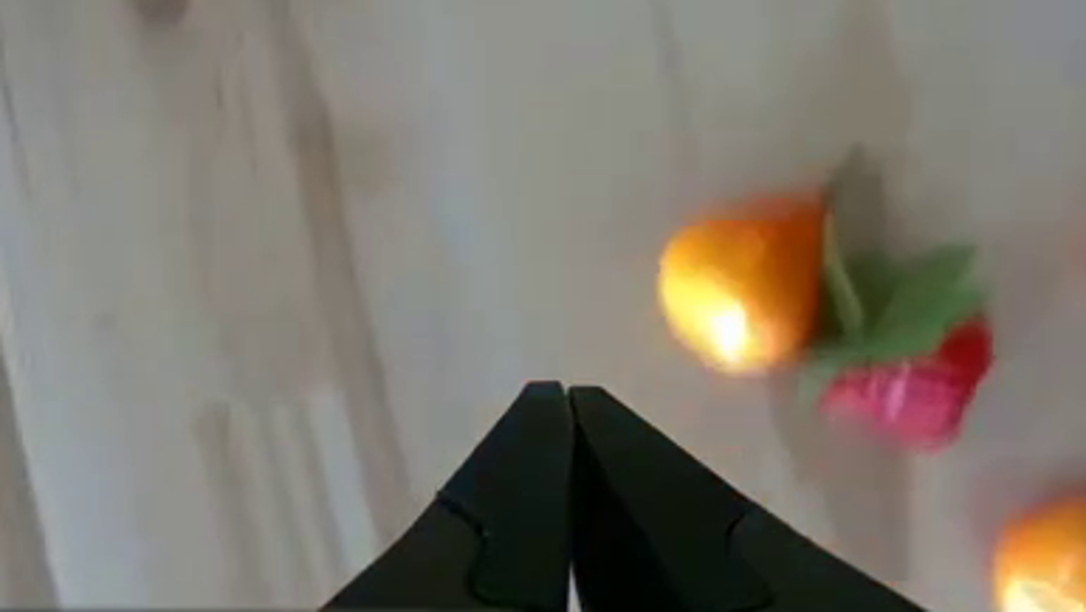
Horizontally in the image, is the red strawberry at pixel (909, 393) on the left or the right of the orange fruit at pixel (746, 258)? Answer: Right.
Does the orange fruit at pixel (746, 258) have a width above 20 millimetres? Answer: Yes.
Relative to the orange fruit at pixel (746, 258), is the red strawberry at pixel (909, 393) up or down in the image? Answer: Down.
